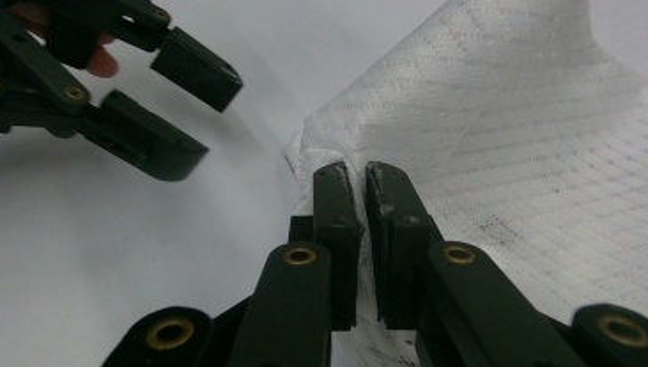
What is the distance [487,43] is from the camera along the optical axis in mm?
147

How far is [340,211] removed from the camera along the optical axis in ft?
0.273

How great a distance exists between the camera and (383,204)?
0.085 meters

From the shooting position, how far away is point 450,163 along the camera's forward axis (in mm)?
174

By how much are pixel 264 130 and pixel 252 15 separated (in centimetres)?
10.9

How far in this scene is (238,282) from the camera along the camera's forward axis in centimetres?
17.5

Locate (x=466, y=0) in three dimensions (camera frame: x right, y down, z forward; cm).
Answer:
(5.4, -6.9, 14.3)

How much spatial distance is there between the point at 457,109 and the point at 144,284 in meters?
0.163

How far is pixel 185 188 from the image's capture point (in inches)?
8.12

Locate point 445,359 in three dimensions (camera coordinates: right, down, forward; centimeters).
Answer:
(2.1, 3.1, 6.7)

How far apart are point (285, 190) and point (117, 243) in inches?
3.50

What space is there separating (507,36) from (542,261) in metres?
0.094

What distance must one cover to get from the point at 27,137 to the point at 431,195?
250mm

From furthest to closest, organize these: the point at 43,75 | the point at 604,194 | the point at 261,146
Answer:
1. the point at 261,146
2. the point at 604,194
3. the point at 43,75

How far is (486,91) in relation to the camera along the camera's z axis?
163 mm

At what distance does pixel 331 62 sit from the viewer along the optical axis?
0.238 metres

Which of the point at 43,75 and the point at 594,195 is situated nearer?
the point at 43,75

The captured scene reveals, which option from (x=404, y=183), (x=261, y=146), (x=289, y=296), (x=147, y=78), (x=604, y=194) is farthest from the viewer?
(x=147, y=78)

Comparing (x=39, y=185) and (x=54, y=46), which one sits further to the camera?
(x=39, y=185)

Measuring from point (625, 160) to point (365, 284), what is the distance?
0.522 feet

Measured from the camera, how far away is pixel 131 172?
21.8 centimetres

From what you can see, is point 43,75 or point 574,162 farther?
point 574,162

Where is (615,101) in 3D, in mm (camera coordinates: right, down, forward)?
(145, -40, 186)
